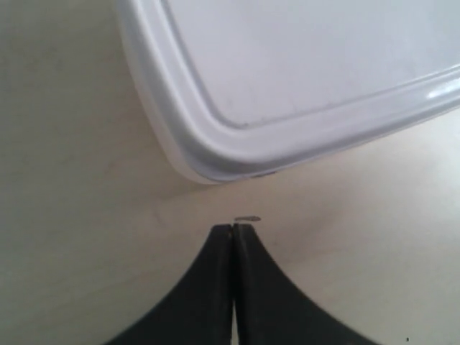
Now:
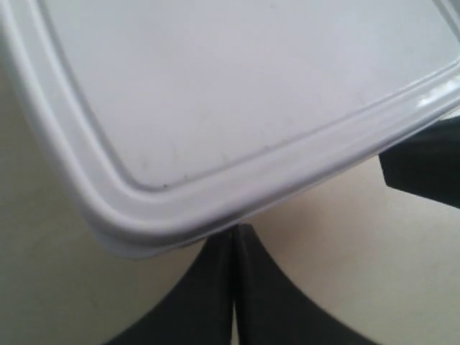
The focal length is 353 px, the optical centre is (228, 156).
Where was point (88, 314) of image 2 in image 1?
[156, 228]
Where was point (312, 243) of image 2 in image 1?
[344, 193]
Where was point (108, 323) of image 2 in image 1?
[172, 237]
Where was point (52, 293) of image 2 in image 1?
[127, 207]
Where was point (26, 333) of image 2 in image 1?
[105, 238]
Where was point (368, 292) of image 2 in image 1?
[390, 239]
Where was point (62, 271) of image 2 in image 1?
[136, 190]
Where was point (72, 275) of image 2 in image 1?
[144, 195]
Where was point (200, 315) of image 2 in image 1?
on the gripper
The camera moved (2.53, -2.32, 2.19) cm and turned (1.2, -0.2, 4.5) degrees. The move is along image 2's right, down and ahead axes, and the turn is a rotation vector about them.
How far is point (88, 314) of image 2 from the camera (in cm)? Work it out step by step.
In image 1: (156, 228)
Lens distortion: small
Corrected for the turn = (156, 228) rotated by (-1.2, 0.2, -4.5) degrees = (163, 241)
Parallax in x = 163 − 88 = 75 px
Pixels from centre = 163 − 228 = -65 px
Depth = (focal length × move right − pixels from centre × move ahead) / parallax = (353 × 2.53 − (-65) × 2.19) / 75 = (893.09 − (-142.35)) / 75 = 1035.44 / 75 = 13.8 cm
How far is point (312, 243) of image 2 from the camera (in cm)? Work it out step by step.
In image 1: (344, 193)
Lens distortion: small
Corrected for the turn = (344, 193) rotated by (-1.2, 0.2, -4.5) degrees = (348, 191)
Parallax in y = 191 − 243 = -52 px
Pixels from centre = 191 − 156 = 35 px
Depth = (focal length × move down − pixels from centre × move ahead) / parallax = (353 × (-2.32) − 35 × 2.19) / (-52) = (-818.96 − 76.65) / (-52) = -895.61 / (-52) = 17.2 cm
